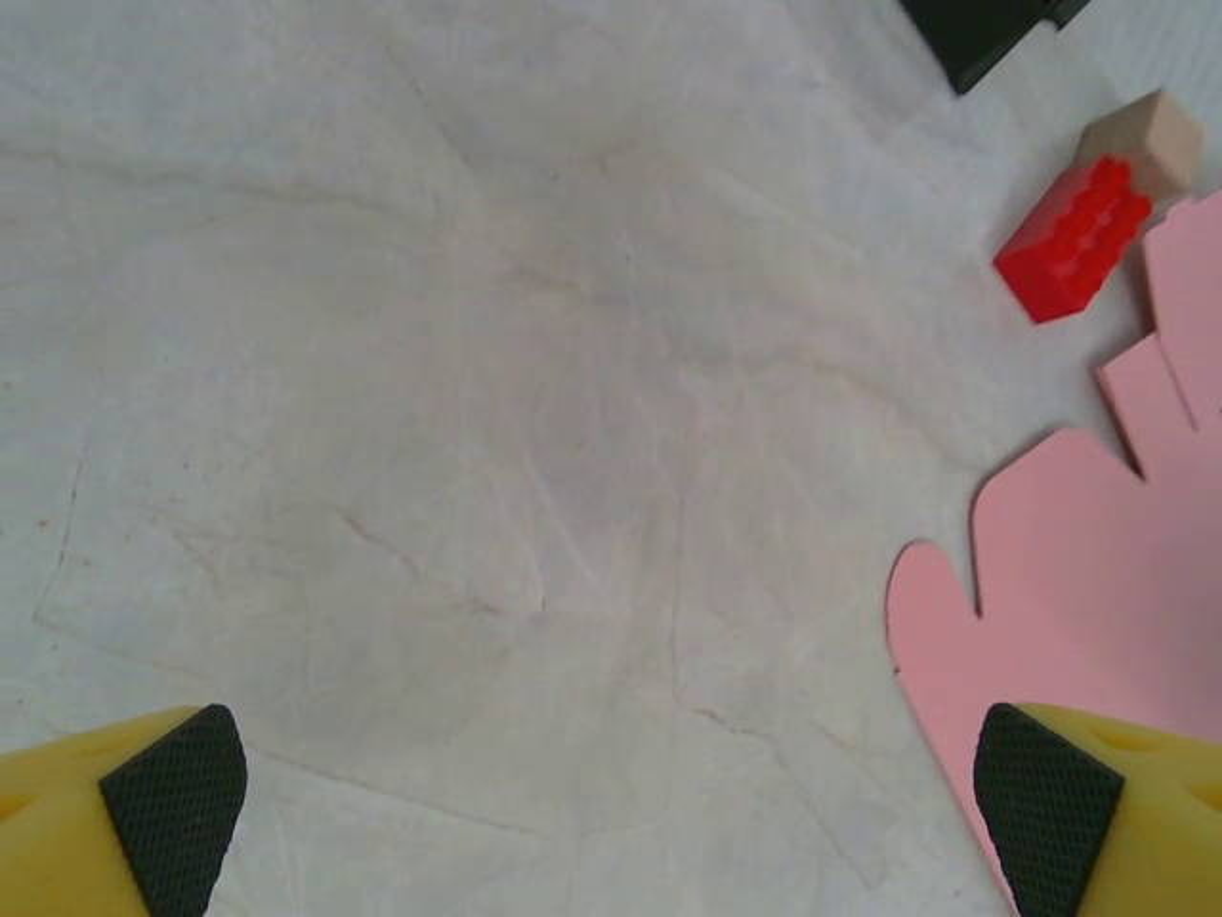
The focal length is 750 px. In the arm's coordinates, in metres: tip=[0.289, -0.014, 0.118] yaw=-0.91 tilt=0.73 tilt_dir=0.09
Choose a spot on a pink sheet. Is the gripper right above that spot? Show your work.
Pink sheet: at (1096, 554)
Where the gripper would land: (422, 660)
Gap right in the image ≈ 0.258 m
Gap up in the image ≈ 0.025 m
Image right, in the arm's axes = (cos(yaw), sin(yaw)) = (cos(-0.91), sin(-0.91)) = (0.614, -0.790)
Image up, in the arm's axes = (-sin(yaw), cos(yaw)) = (0.790, 0.614)
Move = gap right × image right + gap up × image up = 0.258 × (0.614, -0.790) + 0.025 × (0.790, 0.614) = (0.178, -0.188) m
Goal = tip + move = (0.289, -0.014) + (0.178, -0.188) = (0.467, -0.202) m
Length of the move = √(0.178² + (-0.188)²) = 0.259 m
Lined up (within 0.02 m)? 0.259 ≥ 0.02, so no
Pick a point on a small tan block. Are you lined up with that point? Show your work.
Small tan block: at (1152, 132)
Where the gripper would land: (422, 660)
Gap right in the image ≈ 0.259 m
Gap up in the image ≈ 0.182 m
Image right, in the arm's axes = (cos(yaw), sin(yaw)) = (cos(-0.91), sin(-0.91)) = (0.614, -0.790)
Image up, in the arm's axes = (-sin(yaw), cos(yaw)) = (0.790, 0.614)
Move = gap right × image right + gap up × image up = 0.259 × (0.614, -0.790) + 0.182 × (0.790, 0.614) = (0.303, -0.093) m
Goal = tip + move = (0.289, -0.014) + (0.303, -0.093) = (0.592, -0.107) m
Length of the move = √(0.303² + (-0.093)²) = 0.317 m
Lined up (within 0.02 m)? 0.317 ≥ 0.02, so no
